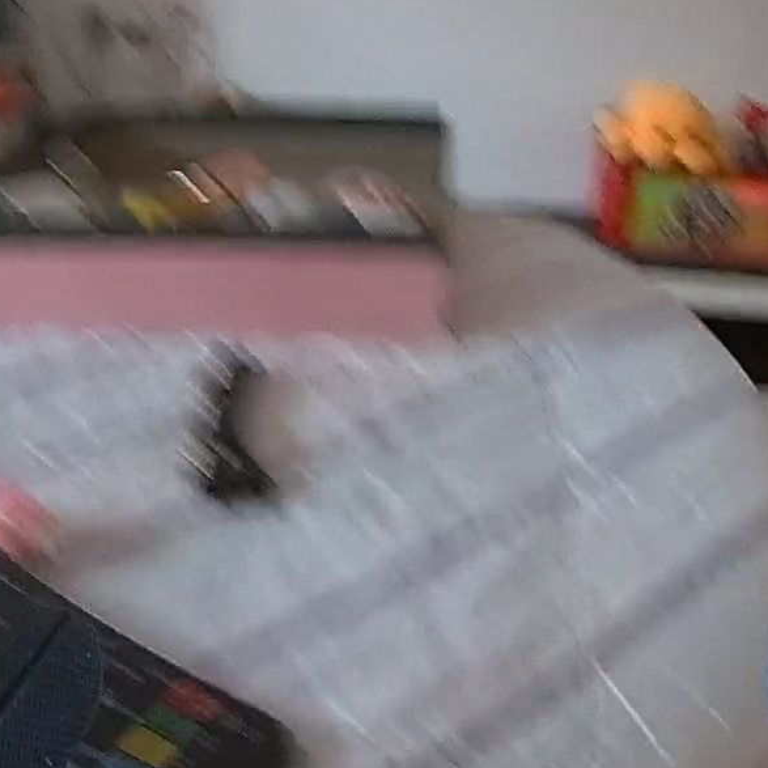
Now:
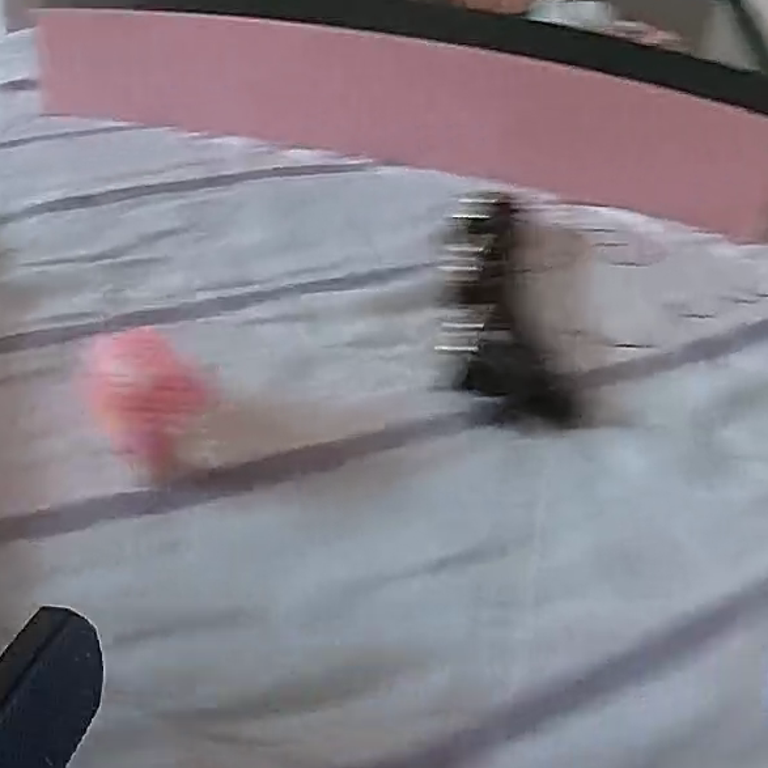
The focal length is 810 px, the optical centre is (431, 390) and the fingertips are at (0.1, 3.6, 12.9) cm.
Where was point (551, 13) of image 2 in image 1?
[268, 212]
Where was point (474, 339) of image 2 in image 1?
[205, 457]
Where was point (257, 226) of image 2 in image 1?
[71, 396]
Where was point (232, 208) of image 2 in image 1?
[54, 385]
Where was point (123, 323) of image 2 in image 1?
out of view
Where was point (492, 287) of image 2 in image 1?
[221, 420]
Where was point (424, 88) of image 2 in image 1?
[184, 278]
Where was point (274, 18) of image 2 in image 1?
[76, 238]
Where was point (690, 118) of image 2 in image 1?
[372, 275]
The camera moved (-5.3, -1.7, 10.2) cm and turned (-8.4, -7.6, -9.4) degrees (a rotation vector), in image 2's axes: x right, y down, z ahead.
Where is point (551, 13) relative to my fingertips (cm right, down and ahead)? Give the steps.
In image 1: (268, 212)
Lens distortion: too large to triangulate
Depth by eye ≈ 25.5 cm
Right of the camera ≈ 4.1 cm
Down from the camera ≈ -13.0 cm
From the fingertips = (right, down, depth) - fingertips = (4.1, -13.0, 25.5) - (0.1, 3.6, 12.9) = (4.0, -16.6, 12.6) cm
If I closed now, would that point be between the fingertips? no
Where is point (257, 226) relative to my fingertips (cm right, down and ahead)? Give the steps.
In image 1: (71, 396)
Lens distortion: too large to triangulate
Depth by eye ≈ 23.1 cm
Right of the camera ≈ -5.1 cm
Down from the camera ≈ -4.8 cm
From the fingertips = (right, down, depth) - fingertips = (-5.1, -4.8, 23.1) - (0.1, 3.6, 12.9) = (-5.2, -8.4, 10.2) cm
If I closed now, would that point be between the fingertips? no
